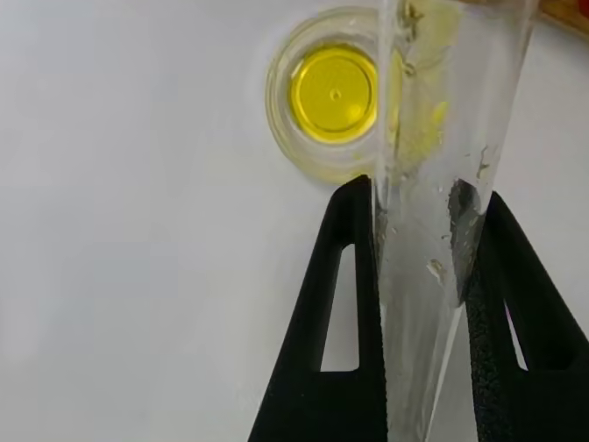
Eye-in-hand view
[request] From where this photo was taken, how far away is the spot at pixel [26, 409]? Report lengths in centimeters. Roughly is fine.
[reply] 35
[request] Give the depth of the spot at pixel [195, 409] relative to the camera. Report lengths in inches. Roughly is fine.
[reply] 14
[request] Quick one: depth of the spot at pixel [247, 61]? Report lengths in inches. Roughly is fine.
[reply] 12
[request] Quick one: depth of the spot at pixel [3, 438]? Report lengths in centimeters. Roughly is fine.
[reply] 35
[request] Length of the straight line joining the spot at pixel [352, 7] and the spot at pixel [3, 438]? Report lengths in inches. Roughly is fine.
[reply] 12
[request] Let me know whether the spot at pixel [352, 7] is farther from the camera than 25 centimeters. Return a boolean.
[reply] true
